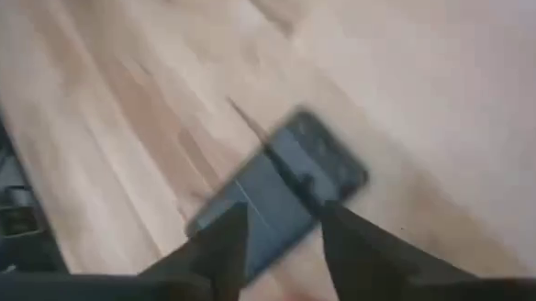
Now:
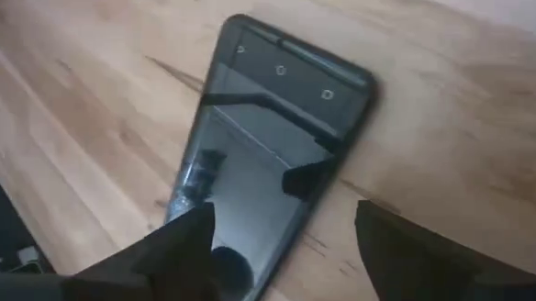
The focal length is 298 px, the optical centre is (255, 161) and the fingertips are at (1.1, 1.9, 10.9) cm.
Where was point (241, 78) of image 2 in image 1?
[300, 149]
